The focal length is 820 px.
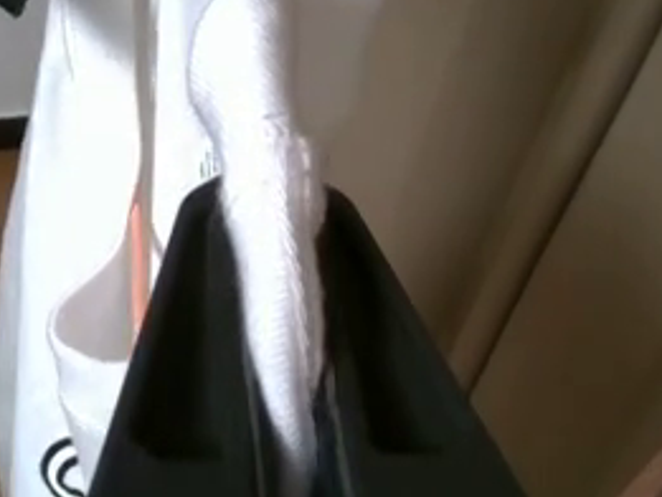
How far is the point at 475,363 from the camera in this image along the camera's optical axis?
3.469ft

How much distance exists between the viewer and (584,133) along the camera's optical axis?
841 millimetres

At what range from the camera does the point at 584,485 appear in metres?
0.981

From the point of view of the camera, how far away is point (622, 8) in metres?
0.789

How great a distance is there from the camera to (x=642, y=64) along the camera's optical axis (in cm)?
79.1

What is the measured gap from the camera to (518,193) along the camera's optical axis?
0.925 m

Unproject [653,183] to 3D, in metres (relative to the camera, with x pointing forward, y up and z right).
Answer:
(0.811, 0.061, 0.295)

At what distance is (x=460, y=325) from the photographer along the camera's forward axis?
104.2 centimetres

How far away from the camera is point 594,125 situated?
2.737ft

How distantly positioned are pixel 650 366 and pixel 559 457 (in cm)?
18.9

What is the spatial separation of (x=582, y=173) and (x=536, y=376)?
0.255 m

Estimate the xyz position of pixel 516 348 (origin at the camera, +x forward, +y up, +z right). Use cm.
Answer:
(100.4, -11.7, 21.2)

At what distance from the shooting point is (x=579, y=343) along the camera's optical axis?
0.931m

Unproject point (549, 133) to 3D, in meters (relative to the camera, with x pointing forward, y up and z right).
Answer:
(0.881, 0.119, 0.220)
